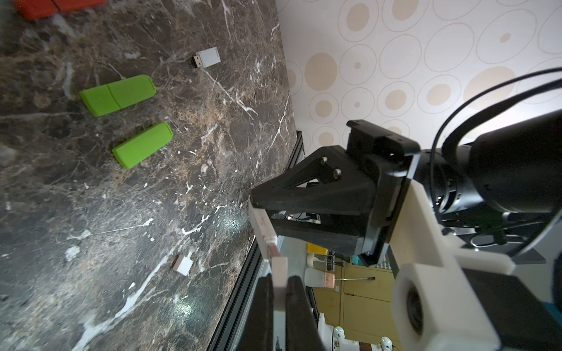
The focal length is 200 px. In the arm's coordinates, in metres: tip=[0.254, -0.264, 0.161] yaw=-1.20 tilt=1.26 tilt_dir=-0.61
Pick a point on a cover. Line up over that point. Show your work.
Cover: pixel (280, 271)
Spot straight below the gripper: (278, 286)
Gap right in the picture: about -0.002 m
Gap up in the picture: about 0.007 m
Picture right, in the arm's axes = (cos(yaw), sin(yaw)) = (cos(-1.20), sin(-1.20)) = (0.362, -0.932)
Picture up, in the arm's axes = (-sin(yaw), cos(yaw)) = (0.932, 0.362)
Move = gap right * picture right + gap up * picture up = -0.002 * (0.362, -0.932) + 0.007 * (0.932, 0.362) = (0.006, 0.004) m
New position = tip + move = (0.254, -0.264) + (0.006, 0.004) = (0.260, -0.260) m
Length of the move = sqrt(0.006^2 + 0.004^2) = 0.007 m
Already lined up (within 0.02 m)? 0.007 < 0.02, so yes
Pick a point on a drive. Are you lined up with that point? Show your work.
Drive: pixel (262, 225)
Spot straight below the gripper: (278, 286)
Gap right in the picture: about 0.025 m (measured in the arm's xy plane; from this camera angle, the point appears left of the landing spot)
Gap up in the picture: about 0.023 m
Picture right, in the arm's axes = (cos(yaw), sin(yaw)) = (cos(-1.20), sin(-1.20)) = (0.362, -0.932)
Picture up, in the arm's axes = (-sin(yaw), cos(yaw)) = (0.932, 0.362)
Move = gap right * picture right + gap up * picture up = 0.025 * (0.362, -0.932) + 0.023 * (0.932, 0.362) = (0.030, -0.015) m
New position = tip + move = (0.254, -0.264) + (0.030, -0.015) = (0.284, -0.279) m
Length of the move = sqrt(0.030^2 + (-0.015)^2) = 0.034 m
Lined up (within 0.02 m)? 0.034 >= 0.02, so no
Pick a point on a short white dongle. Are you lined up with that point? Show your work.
Short white dongle: pixel (207, 57)
Spot straight below the gripper: (278, 286)
Gap right in the picture: about 0.103 m (measured in the arm's xy plane; from this camera angle, the point appears left of the landing spot)
Gap up in the picture: about 0.212 m
Picture right, in the arm's axes = (cos(yaw), sin(yaw)) = (cos(-1.20), sin(-1.20)) = (0.362, -0.932)
Picture up, in the arm's axes = (-sin(yaw), cos(yaw)) = (0.932, 0.362)
Move = gap right * picture right + gap up * picture up = 0.103 * (0.362, -0.932) + 0.212 * (0.932, 0.362) = (0.235, -0.019) m
New position = tip + move = (0.254, -0.264) + (0.235, -0.019) = (0.489, -0.283) m
Length of the move = sqrt(0.235^2 + (-0.019)^2) = 0.236 m
Lined up (within 0.02 m)? 0.236 >= 0.02, so no
